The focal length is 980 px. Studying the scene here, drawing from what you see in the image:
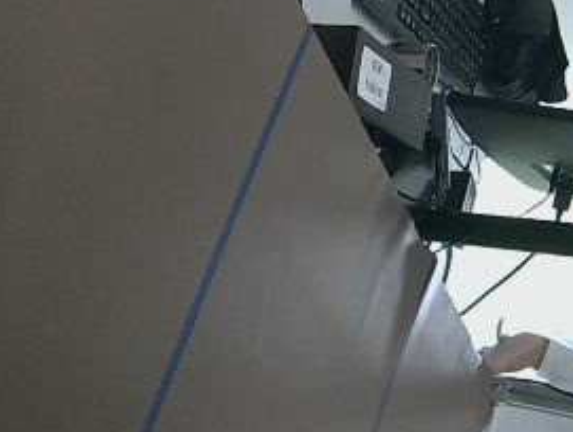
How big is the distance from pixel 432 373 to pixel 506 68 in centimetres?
53.9

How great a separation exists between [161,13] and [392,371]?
0.554m

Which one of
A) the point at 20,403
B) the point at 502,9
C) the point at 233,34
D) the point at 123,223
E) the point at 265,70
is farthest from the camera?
the point at 502,9

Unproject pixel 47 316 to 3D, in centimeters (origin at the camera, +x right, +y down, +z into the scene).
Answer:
(-13.0, 5.4, 53.3)

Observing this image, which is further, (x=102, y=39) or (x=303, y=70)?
(x=303, y=70)

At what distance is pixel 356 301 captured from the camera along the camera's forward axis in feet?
3.009

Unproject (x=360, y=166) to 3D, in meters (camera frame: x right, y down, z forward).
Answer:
(0.067, -0.045, 0.888)

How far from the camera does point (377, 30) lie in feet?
3.759

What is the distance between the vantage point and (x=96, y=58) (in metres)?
0.540

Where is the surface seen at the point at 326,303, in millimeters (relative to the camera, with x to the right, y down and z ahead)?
(35, 76, 859)

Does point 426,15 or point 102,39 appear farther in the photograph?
point 426,15

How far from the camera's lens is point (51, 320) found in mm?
537

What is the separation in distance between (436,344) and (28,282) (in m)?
0.706

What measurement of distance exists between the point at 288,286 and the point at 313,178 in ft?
0.300

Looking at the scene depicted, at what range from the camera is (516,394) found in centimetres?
138.4

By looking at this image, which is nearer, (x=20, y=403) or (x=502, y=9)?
(x=20, y=403)

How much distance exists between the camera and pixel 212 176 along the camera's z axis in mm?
666

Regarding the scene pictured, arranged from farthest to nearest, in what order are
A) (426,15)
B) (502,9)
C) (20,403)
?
(502,9) > (426,15) > (20,403)

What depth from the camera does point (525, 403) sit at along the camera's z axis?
1377mm

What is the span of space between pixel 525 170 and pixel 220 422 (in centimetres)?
60.3

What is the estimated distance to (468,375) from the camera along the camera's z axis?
1.281 m

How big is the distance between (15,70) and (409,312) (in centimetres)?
64.9

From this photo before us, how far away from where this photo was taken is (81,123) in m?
0.537
